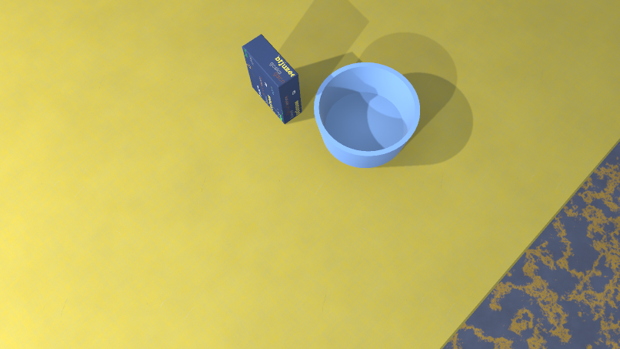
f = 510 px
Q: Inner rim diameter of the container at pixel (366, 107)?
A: 8.8 cm
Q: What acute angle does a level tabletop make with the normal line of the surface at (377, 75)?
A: 8 deg
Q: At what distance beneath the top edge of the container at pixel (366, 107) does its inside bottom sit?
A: 3.7 cm
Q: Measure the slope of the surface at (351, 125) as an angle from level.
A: 0 deg
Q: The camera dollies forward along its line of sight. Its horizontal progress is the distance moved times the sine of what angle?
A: 22 deg
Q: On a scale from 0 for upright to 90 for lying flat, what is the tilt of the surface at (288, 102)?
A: 0 deg
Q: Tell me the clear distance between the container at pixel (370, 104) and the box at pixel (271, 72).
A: 1.6 cm
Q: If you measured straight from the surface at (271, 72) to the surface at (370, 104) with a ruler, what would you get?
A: 11.3 cm
